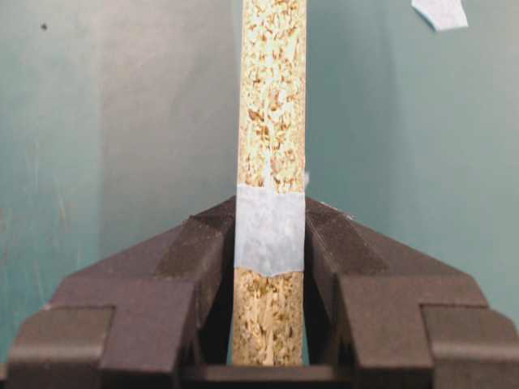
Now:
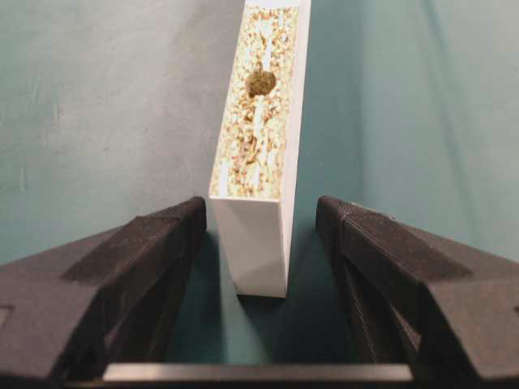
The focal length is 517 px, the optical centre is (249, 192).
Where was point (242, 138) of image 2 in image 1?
moved
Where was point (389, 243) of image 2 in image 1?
on the gripper
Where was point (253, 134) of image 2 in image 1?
moved
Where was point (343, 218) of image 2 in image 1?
on the gripper
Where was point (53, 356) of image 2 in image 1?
on the gripper
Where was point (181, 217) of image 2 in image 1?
on the gripper
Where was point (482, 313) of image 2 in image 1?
on the gripper
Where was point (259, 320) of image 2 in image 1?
out of view
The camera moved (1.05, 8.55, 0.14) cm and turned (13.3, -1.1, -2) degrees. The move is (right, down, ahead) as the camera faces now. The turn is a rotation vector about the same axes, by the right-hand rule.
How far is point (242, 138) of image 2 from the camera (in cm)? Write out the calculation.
Match in image 1: it moved, so can't triangulate
Depth ≈ 11.8 cm
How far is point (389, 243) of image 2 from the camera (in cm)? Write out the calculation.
Match in image 1: it moves with the camera, so can't triangulate
Depth ≈ 10.1 cm
